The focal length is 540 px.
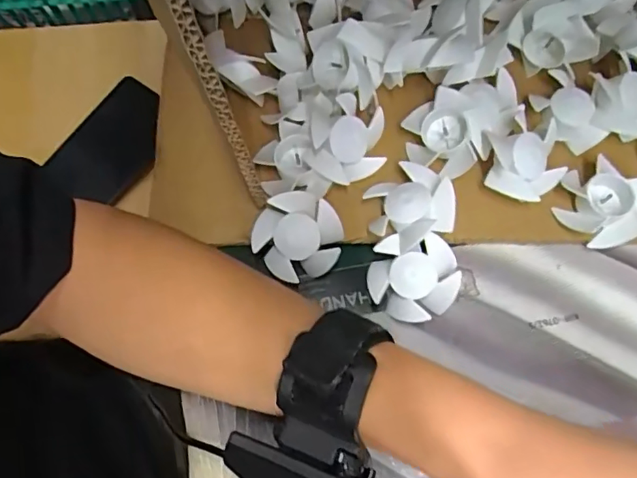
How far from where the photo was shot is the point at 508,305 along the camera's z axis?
0.934 feet

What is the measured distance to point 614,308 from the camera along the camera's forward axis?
0.283 meters

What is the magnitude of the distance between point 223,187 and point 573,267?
19.8 cm

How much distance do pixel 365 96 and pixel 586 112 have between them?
0.123 meters

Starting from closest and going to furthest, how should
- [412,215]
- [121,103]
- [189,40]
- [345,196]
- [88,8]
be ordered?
[189,40], [412,215], [345,196], [121,103], [88,8]

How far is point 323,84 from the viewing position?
11.48 inches

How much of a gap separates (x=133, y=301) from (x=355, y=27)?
0.172 m

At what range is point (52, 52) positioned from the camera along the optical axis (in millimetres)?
551

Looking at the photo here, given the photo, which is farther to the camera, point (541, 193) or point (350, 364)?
point (541, 193)

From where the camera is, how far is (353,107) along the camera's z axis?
0.930 ft

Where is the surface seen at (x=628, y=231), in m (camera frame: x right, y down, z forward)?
(0.159, -0.004, 0.275)

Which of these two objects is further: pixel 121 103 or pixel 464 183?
pixel 121 103

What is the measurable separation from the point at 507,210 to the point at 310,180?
0.357 feet

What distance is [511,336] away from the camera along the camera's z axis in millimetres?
279

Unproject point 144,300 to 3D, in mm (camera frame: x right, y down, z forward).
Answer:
(-77, 27, 237)

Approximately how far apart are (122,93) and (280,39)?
255 millimetres

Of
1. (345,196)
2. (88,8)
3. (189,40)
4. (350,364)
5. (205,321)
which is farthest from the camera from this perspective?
(88,8)

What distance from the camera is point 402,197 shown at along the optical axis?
273 mm

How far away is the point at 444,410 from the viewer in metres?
0.187

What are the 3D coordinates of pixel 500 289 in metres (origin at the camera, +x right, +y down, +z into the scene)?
(0.097, 0.027, 0.287)

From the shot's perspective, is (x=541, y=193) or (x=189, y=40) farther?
(x=541, y=193)

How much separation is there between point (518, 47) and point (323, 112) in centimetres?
12.0

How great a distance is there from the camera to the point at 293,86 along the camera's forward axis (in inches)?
11.90
